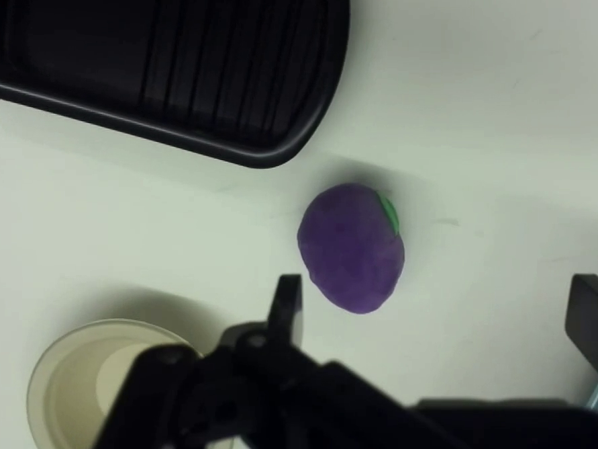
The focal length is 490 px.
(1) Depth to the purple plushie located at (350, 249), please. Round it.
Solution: 30 cm
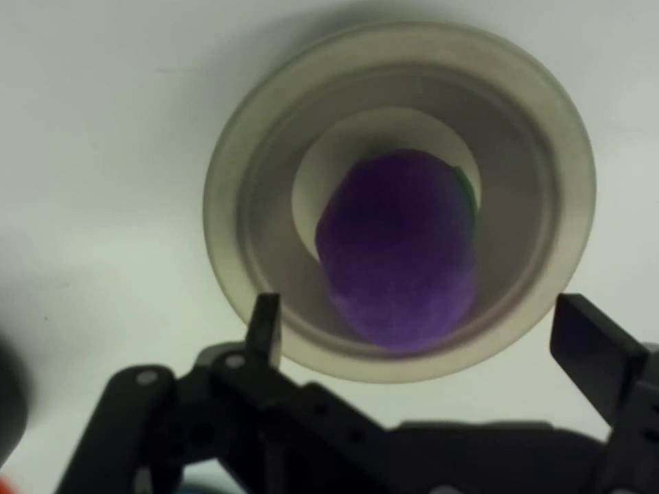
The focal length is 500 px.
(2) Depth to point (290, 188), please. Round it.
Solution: 23 cm
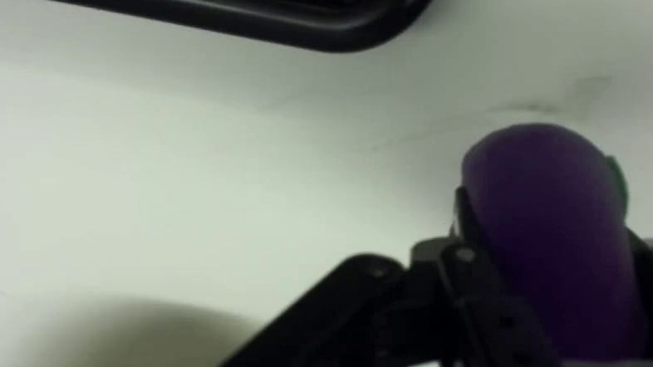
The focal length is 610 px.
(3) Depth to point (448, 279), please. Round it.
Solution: 12 cm
